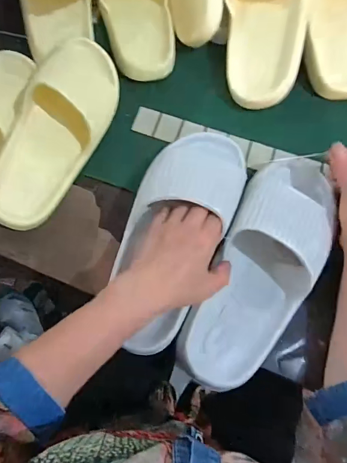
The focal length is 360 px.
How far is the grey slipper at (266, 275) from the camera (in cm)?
38.6
